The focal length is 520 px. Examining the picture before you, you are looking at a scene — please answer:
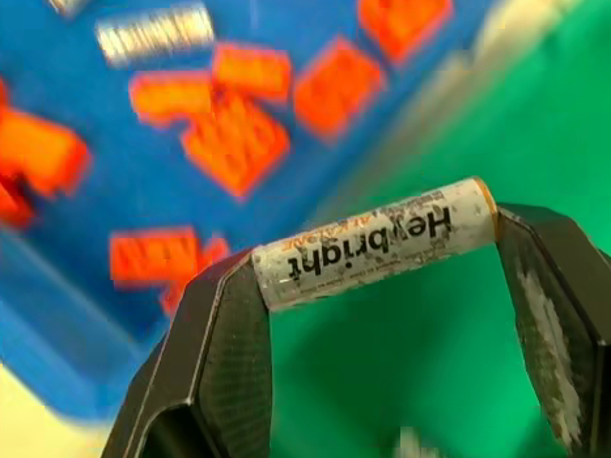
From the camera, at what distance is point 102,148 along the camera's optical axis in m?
0.202

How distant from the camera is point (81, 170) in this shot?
0.653ft

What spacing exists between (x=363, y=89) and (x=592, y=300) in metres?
0.153

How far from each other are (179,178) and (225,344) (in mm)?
137

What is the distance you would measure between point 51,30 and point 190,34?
5.7 centimetres

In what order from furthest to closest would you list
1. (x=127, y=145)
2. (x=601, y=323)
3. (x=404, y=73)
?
(x=127, y=145)
(x=404, y=73)
(x=601, y=323)

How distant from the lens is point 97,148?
202mm

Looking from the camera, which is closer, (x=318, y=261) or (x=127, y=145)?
(x=318, y=261)

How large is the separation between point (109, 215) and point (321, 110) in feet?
0.294

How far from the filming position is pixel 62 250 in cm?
19.0

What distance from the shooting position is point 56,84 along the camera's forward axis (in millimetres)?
209

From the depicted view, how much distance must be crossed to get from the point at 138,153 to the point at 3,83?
0.202 feet

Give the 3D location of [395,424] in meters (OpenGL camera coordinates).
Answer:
(0.030, -0.065, -0.172)

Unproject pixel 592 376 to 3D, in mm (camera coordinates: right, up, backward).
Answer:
(34, -18, -60)

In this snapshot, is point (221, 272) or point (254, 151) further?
point (254, 151)

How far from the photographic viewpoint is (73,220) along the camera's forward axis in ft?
0.636

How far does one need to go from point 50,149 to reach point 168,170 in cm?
4.3

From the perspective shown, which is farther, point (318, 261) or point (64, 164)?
point (64, 164)

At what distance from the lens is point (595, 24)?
6.08 inches

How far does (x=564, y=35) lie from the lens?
15.3cm

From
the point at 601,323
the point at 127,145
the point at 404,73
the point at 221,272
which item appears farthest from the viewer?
the point at 127,145

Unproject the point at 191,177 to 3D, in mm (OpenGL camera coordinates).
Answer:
(-44, 20, -201)

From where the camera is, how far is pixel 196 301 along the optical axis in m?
0.079
